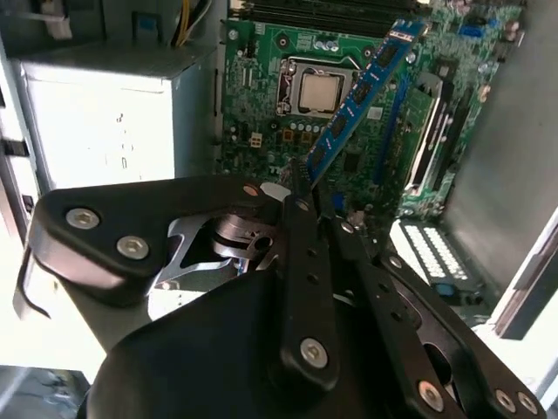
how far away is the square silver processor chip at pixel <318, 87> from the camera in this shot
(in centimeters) 31.2
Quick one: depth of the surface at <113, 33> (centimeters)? 30.6
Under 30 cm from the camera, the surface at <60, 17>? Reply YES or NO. YES.
